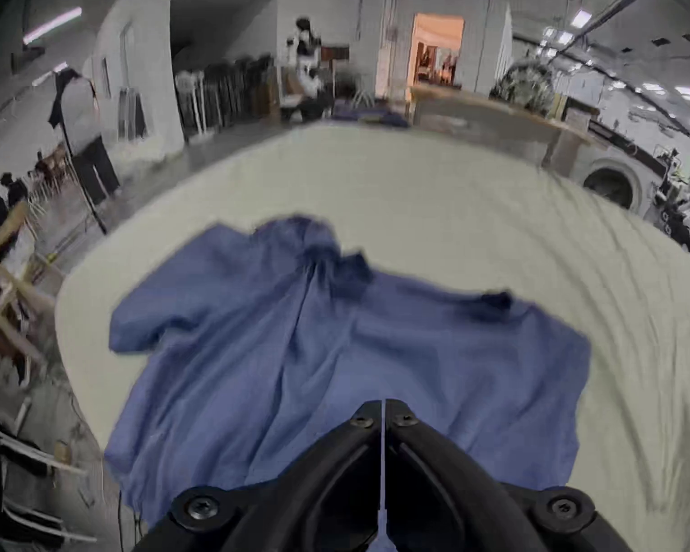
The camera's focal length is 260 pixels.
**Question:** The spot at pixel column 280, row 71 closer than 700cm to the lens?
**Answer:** Yes.

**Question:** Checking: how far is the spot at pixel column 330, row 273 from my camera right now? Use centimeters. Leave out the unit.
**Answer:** 25.4

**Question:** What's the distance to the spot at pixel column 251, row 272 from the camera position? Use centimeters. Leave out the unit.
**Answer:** 25.6

